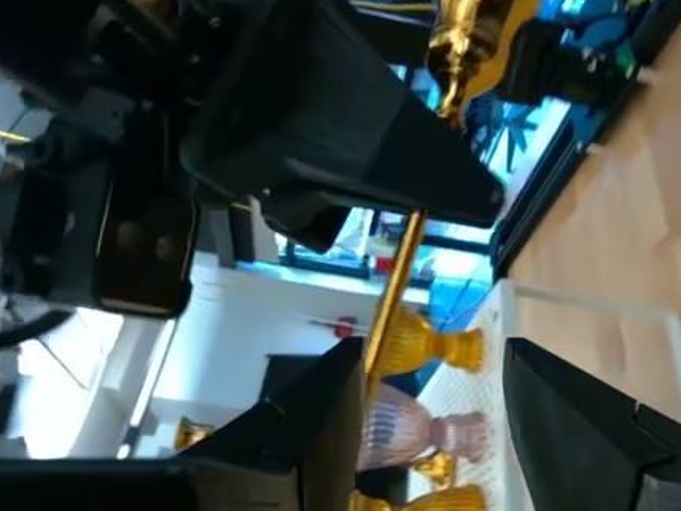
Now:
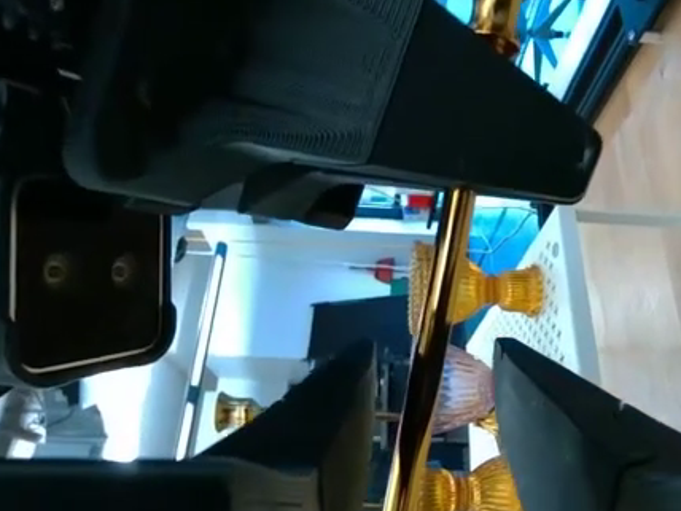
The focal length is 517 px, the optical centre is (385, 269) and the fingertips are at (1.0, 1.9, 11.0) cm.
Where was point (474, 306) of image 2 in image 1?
[423, 358]
